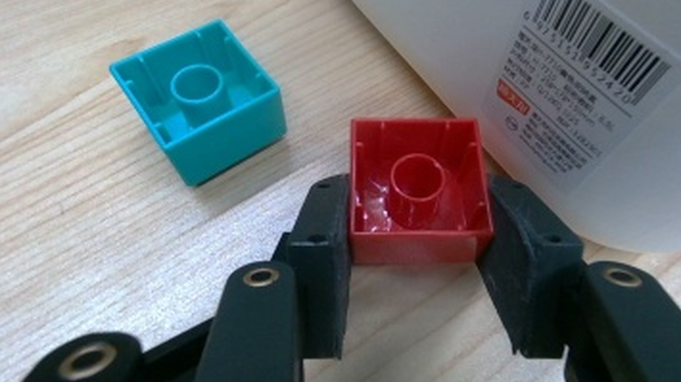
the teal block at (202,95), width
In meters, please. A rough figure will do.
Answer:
Roughly 0.03 m.
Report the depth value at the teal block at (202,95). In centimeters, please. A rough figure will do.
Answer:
Roughly 11 cm.
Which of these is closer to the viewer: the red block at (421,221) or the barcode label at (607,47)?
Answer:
The barcode label.
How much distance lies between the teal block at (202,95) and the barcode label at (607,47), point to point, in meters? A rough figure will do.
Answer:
Roughly 0.10 m.
